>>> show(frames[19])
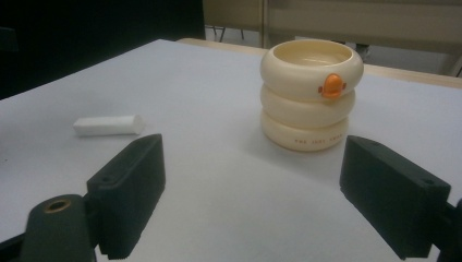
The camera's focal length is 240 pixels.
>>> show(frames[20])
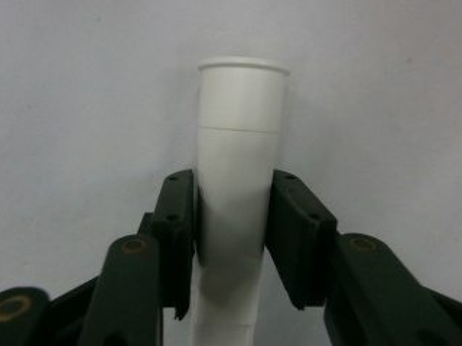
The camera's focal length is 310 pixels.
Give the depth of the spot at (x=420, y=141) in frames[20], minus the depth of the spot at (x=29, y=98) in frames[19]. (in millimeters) -304 mm.
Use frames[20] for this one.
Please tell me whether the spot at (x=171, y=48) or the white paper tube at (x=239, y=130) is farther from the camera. The spot at (x=171, y=48).
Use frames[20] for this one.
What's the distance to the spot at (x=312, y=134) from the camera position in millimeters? 116 mm.
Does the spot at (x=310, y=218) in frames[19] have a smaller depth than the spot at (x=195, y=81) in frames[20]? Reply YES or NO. NO.
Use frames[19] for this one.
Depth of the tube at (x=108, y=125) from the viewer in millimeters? 313 mm.
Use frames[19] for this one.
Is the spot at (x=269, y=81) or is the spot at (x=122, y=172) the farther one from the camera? The spot at (x=269, y=81).
